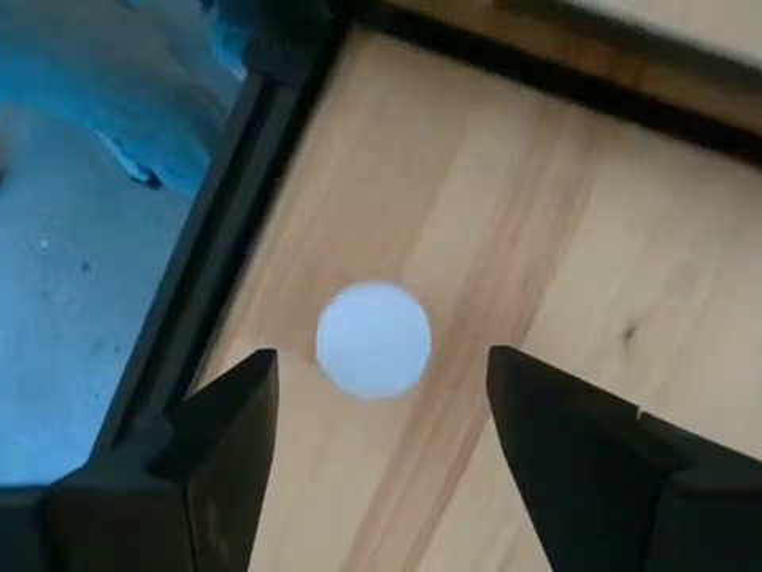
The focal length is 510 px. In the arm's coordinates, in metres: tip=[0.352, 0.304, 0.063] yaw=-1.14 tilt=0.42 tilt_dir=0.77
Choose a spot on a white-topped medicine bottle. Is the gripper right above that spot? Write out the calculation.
White-topped medicine bottle: at (375, 337)
Where the gripper would land: (396, 366)
Gap right in the image ≈ -0.005 m
Gap up in the image ≈ 0.007 m
Image right, in the arm's axes = (cos(yaw), sin(yaw)) = (cos(-1.14), sin(-1.14)) = (0.418, -0.909)
Image up, in the arm's axes = (-sin(yaw), cos(yaw)) = (0.909, 0.418)
Move = gap right × image right + gap up × image up = -0.005 × (0.418, -0.909) + 0.007 × (0.909, 0.418) = (0.004, 0.007) m
New position = tip + move = (0.352, 0.304) + (0.004, 0.007) = (0.356, 0.311) m
Length of the move = √(0.004² + 0.007²) = 0.008 m
Lined up (within 0.02 m)? 0.008 < 0.02, so yes
